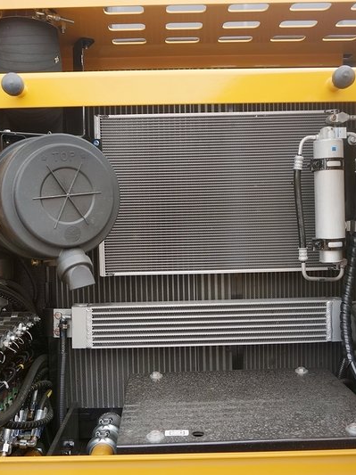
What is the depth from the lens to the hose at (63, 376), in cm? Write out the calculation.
Edge pixels: (63, 316), (61, 422)
Real span parallel to the image plane ≈ 22.8 cm
Span in the image = √((63 - 61)² + (422 - 316)²) = 106 px
Focal length ≈ 480 px
Depth = focal length · real span / span in the image = 480 · 22.8 / 106 = 103.2 cm
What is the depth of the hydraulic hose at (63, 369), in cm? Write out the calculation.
Edge pixels: (63, 315), (61, 422)
Real span parallel to the image plane ≈ 23.0 cm
Span in the image = √((63 - 61)² + (422 - 315)²) = 107 px
Depth = focal length · real span / span in the image = 480 · 23.0 / 107 = 103.2 cm
